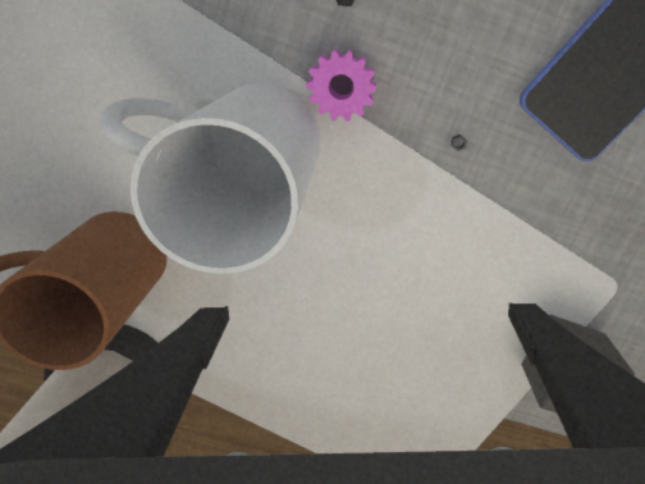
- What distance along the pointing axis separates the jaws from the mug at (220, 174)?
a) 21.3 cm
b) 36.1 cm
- a
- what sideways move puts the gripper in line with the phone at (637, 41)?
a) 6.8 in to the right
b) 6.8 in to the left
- a
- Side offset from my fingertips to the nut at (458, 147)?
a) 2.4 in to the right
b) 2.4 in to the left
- a
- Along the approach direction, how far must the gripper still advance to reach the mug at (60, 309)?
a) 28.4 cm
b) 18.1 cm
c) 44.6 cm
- b
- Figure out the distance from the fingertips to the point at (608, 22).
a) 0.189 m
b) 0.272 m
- b
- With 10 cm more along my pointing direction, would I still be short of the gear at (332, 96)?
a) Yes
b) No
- a
